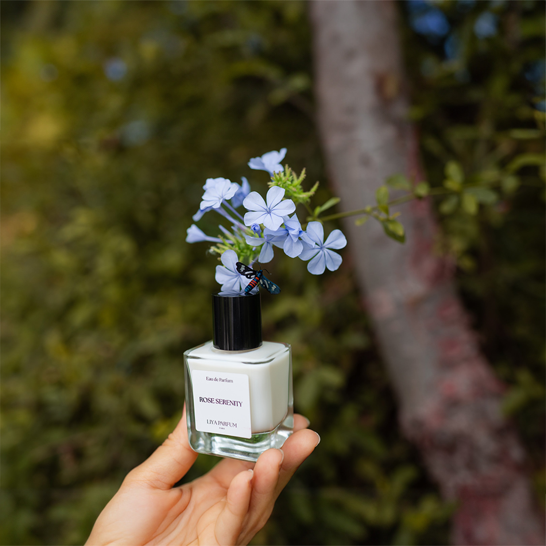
Would the flower cluster at pixel 263,224 make it through a 5 centimetres-wide passage? Answer yes or no. No
How wide do my fingers need to spread to hold the perfume bottle at pixel 238,384? No need to be exact. About 5 centimetres
Tell which is farther away: the flower cluster at pixel 263,224 or the green flower stem at pixel 389,204. The green flower stem
teleop here, will the black bottle cap at pixel 236,321 fit between the pads at 5 centimetres open? Answer yes or no. Yes
the depth at the perfume bottle at pixel 238,384? No need to be exact. About 25 centimetres
